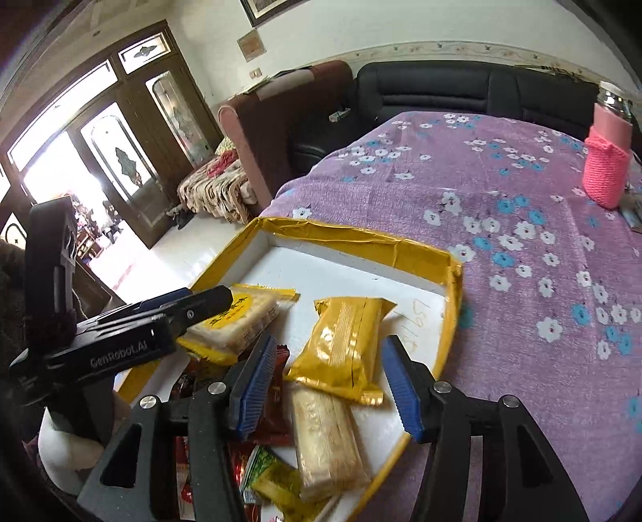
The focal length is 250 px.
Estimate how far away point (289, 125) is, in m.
1.16
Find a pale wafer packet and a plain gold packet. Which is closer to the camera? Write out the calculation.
Pale wafer packet: pixel (325, 438), depth ≈ 13.1 cm
Plain gold packet: pixel (345, 341), depth ≈ 15.7 cm
Depths: 13.1 < 15.7
Closer: pale wafer packet
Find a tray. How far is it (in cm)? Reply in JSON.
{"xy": [353, 237], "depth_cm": 21.4}
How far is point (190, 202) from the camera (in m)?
2.14
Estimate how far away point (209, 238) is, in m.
1.96
